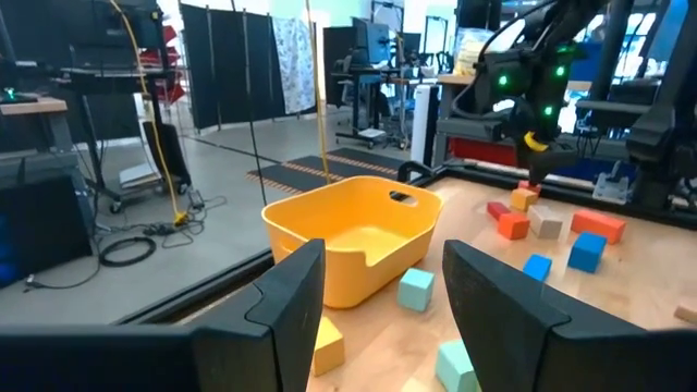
<question>The light blue cube at pixel <538, 265> - right of the hand or not? (Y/N)</question>
<answer>Y</answer>
<question>For the fingertips, which is closer: the light-blue cube at pixel <415, 292> or the yellow tray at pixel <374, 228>?</question>
<answer>the light-blue cube</answer>
<question>Along the approach axis only, how far from the fingertips to the light blue cube at pixel <538, 265>?</question>
<answer>27.9 cm</answer>
<question>Gripper frame: the light blue cube at pixel <538, 265>'s up/down offset from the tool axis?</question>
<answer>down by 16.5 cm</answer>
